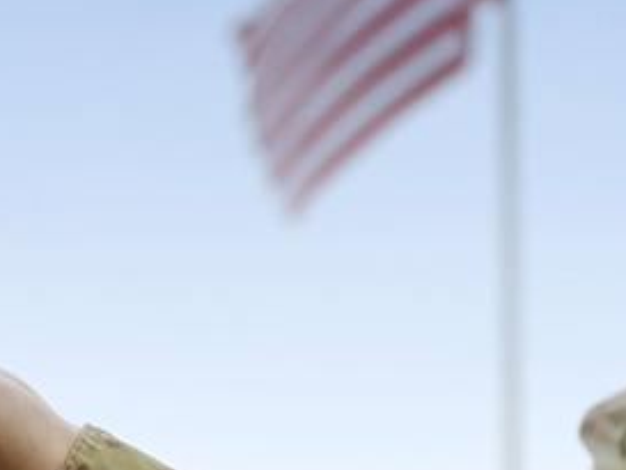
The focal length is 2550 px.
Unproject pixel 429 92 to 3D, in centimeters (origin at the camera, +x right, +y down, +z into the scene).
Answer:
(69, -84, 1506)

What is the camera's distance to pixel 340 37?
1547 cm

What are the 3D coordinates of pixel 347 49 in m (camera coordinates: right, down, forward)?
(0.21, -1.12, 15.36)

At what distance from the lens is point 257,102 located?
54.1ft

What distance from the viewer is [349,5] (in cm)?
1546

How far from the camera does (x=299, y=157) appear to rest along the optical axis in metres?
15.9

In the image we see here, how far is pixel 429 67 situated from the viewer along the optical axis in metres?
15.0

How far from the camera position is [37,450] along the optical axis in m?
3.39

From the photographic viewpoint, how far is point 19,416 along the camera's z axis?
135 inches

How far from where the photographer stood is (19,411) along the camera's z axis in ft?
11.2

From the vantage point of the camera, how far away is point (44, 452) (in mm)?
3392
